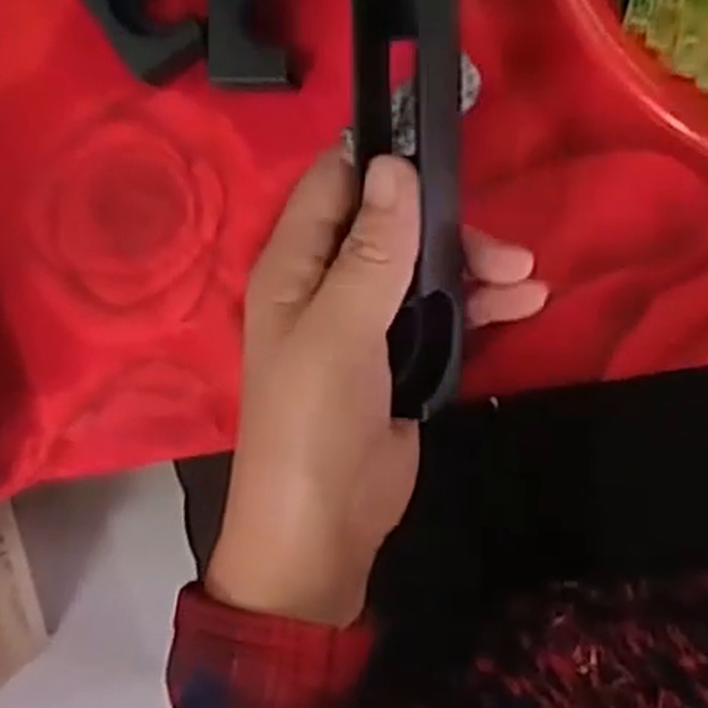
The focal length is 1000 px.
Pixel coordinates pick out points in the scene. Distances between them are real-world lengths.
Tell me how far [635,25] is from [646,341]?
121 millimetres

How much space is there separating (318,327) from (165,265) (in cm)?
11.1

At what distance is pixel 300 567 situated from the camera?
12.02 inches

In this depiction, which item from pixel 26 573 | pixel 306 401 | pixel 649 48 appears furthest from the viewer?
pixel 26 573

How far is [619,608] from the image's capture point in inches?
15.55

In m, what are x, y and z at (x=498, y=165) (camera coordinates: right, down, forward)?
(0.053, -0.069, 0.362)

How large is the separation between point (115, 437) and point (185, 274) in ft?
0.247

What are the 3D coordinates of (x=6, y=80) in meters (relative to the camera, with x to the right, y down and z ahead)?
(-0.135, -0.107, 0.386)

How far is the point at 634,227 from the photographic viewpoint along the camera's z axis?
0.364 m

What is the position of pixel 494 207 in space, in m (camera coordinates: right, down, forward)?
(0.052, -0.055, 0.367)

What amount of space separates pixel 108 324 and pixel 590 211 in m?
0.185

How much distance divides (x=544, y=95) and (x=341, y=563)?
17.9cm

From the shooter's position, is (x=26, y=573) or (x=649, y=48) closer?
(x=649, y=48)

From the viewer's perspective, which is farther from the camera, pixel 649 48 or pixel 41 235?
pixel 41 235

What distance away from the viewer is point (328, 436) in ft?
0.970

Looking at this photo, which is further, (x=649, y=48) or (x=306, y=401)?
(x=649, y=48)

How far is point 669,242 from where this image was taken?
14.37 inches

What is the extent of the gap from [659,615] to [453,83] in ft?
0.718

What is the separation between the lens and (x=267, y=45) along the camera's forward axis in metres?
0.349

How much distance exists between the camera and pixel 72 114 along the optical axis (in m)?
0.384

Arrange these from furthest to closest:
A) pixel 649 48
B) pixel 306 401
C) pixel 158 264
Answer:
pixel 158 264
pixel 649 48
pixel 306 401

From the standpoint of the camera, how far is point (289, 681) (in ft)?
1.016

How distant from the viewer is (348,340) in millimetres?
295
